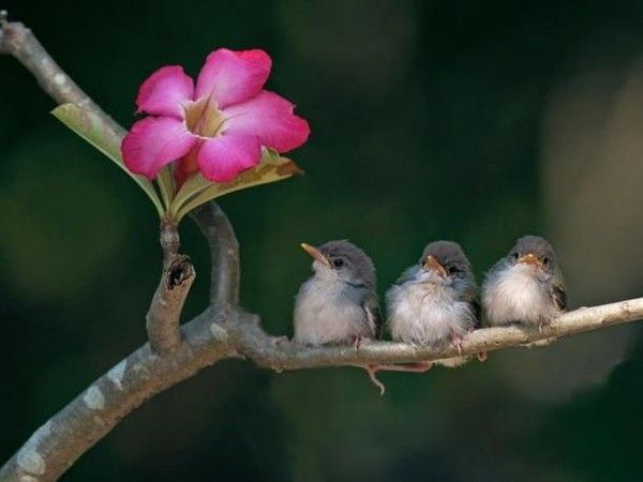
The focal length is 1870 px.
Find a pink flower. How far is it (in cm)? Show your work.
Location: (211, 119)
Endpoints: (123, 140), (288, 102)
Size in the image = sqrt((288 - 123)^2 + (140 - 102)^2) = 169 px
Actual size: about 6.4 cm
Distance = focal length * actual size / size in the image = 1870 * 6.4 / 169 = 70.8 cm
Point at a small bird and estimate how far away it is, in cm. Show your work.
Location: (435, 300)
Endpoints: (424, 344), (449, 241)
Size in the image = sqrt((449 - 424)^2 + (344 - 241)^2) = 106 px
Actual size: about 4.5 cm
Distance = focal length * actual size / size in the image = 1870 * 4.5 / 106 = 79.4 cm
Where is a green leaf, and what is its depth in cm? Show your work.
Location: (242, 181)
Endpoints: (170, 207), (294, 162)
Size in the image = sqrt((294 - 170)^2 + (207 - 162)^2) = 132 px
Actual size: about 5.1 cm
Distance = focal length * actual size / size in the image = 1870 * 5.1 / 132 = 72.2 cm
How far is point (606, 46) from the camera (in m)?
1.03
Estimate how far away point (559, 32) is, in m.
1.04
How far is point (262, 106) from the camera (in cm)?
71.4
